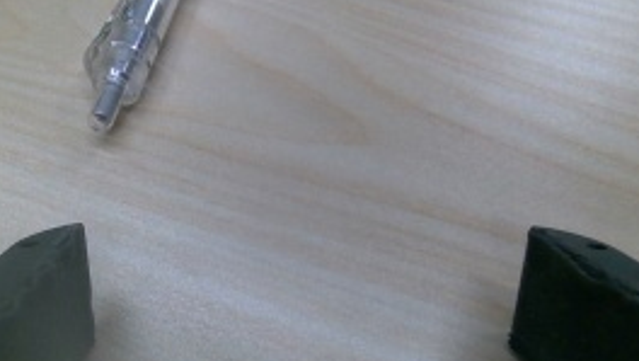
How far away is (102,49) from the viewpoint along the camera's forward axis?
0.129 meters

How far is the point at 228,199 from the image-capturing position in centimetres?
11.5

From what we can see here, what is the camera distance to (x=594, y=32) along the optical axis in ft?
0.509

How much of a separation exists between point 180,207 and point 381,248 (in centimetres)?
4.4

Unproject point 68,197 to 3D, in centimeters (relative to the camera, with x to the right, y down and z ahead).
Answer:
(-5.6, 0.4, 11.2)

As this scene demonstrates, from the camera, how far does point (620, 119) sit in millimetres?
139

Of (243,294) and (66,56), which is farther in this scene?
(66,56)

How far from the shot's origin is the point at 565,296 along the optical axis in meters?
0.080

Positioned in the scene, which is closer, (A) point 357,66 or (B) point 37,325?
(B) point 37,325

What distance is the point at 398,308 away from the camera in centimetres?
10.6

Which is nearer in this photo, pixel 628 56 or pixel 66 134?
pixel 66 134

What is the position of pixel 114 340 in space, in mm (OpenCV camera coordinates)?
(-40, 31, 96)

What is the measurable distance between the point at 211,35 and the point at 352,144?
0.050 meters

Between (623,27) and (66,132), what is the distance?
5.91 inches

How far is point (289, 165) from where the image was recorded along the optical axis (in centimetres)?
12.2

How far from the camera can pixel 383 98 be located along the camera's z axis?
13.6 centimetres

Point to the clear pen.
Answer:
(146, 25)

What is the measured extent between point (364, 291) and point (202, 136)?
0.052 meters
